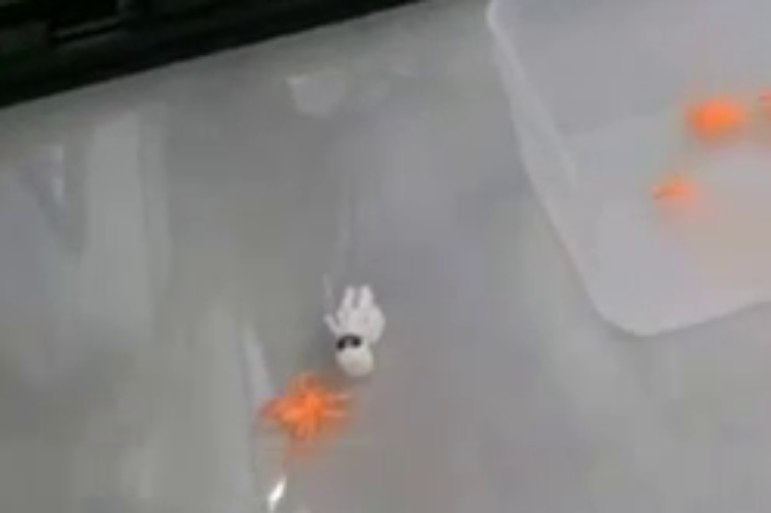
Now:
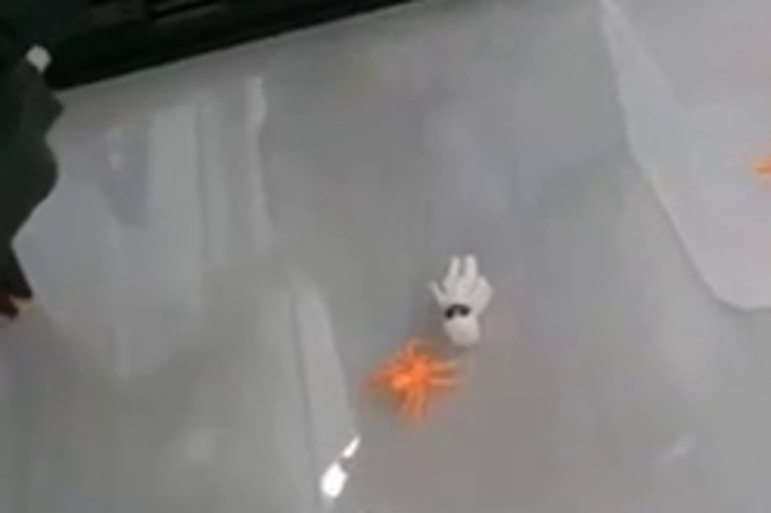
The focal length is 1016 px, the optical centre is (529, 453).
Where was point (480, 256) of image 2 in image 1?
[375, 286]
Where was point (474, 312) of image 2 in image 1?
[366, 342]
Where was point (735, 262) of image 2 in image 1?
[625, 290]
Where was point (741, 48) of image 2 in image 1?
[638, 74]
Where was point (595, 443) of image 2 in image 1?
[487, 472]
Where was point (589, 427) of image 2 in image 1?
[481, 456]
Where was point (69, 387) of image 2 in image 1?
out of view
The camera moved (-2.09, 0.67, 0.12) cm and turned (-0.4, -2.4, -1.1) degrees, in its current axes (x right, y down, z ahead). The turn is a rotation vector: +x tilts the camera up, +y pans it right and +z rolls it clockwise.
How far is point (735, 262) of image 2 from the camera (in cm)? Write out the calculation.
Same point in image 1: (625, 290)
Lens distortion: small
Without the rotation = (625, 290) rotated by (0.4, 2.4, 1.1) degrees = (671, 284)
Parallax in x = 671 - 735 = -64 px
Pixels from centre = 671 - 529 = 142 px
Depth = (focal length * move right - pixels from centre * move ahead) / parallax = (1016 * (-2.09) - 142 * 0.12) / (-64) = (-2123.44 - 17.04) / (-64) = -2140.48 / (-64) = 33.4 cm
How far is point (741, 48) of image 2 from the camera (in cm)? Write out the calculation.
Same point in image 1: (638, 74)
Lens distortion: small
Without the rotation = (638, 74) rotated by (0.4, 2.4, 1.1) degrees = (689, 66)
Parallax in x = 689 - 741 = -52 px
Pixels from centre = 689 - 529 = 160 px
Depth = (focal length * move right - pixels from centre * move ahead) / parallax = (1016 * (-2.09) - 160 * 0.12) / (-52) = (-2123.44 - 19.2) / (-52) = -2142.64 / (-52) = 41.2 cm
